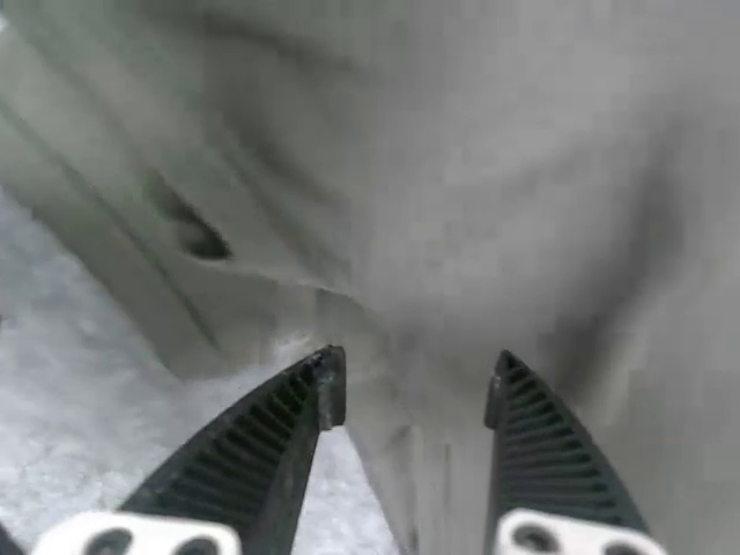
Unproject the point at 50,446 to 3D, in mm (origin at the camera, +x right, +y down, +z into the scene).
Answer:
(-121, 62, 191)

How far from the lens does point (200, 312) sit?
0.18 metres

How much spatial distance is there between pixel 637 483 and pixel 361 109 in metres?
0.17

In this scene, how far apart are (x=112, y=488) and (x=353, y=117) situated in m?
0.16

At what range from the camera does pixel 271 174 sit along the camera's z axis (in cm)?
16.4

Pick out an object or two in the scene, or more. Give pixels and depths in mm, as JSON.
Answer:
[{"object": "olive cloth", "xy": [487, 186], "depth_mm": 169}]

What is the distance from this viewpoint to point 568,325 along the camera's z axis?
0.607 feet

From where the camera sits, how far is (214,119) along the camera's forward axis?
0.519 ft

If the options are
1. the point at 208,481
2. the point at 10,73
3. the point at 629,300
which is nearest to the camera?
the point at 208,481

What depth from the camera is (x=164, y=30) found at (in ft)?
0.49

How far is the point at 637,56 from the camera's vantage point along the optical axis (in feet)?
0.52

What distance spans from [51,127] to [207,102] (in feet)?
0.15

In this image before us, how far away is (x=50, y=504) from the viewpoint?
7.83 inches

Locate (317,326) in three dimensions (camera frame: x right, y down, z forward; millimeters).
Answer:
(-22, 17, 180)

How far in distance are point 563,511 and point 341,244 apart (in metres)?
0.11

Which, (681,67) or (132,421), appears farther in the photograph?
(132,421)

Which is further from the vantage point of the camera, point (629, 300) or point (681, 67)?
point (629, 300)

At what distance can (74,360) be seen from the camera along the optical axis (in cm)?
18.0
